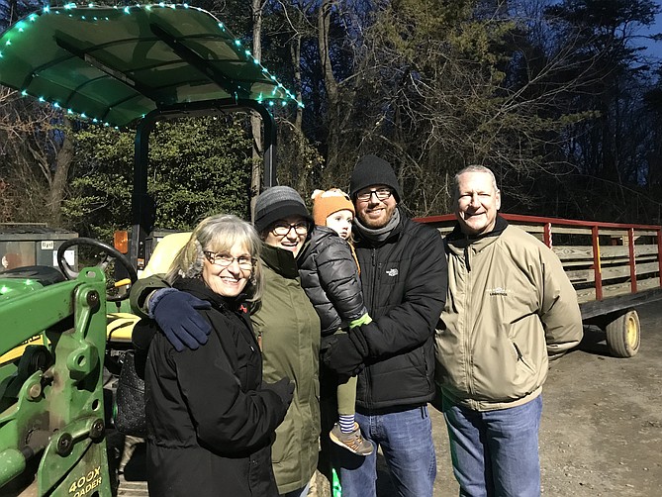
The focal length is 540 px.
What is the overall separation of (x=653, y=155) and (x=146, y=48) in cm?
2443

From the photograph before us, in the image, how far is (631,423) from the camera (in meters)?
5.03

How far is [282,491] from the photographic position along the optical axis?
1913 millimetres

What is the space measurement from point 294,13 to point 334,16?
1058mm

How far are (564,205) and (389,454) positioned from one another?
18628 mm

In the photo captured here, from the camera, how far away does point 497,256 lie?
7.58 ft

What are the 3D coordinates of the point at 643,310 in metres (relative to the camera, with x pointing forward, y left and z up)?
(11.74, -6.77, -1.34)

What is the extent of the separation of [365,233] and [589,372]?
220 inches

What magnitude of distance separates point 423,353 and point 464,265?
432mm

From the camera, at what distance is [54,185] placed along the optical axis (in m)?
14.1

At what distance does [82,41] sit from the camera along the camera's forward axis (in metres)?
2.92

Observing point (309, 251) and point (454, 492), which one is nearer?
point (309, 251)

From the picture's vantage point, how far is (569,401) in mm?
5681

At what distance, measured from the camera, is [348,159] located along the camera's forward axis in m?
12.8

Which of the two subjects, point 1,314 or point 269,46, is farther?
point 269,46

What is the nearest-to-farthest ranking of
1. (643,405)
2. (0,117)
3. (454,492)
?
(454,492) → (643,405) → (0,117)

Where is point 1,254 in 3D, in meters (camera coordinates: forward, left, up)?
(7.04, 4.28, -0.08)

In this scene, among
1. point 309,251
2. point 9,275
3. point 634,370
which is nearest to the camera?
point 309,251

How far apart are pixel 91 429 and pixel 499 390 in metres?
1.55

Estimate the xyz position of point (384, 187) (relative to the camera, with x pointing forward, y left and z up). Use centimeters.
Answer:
(232, -23, 26)

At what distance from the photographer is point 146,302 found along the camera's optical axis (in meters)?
1.73

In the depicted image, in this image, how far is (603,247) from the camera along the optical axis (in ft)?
20.5

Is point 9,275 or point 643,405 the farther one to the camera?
point 643,405
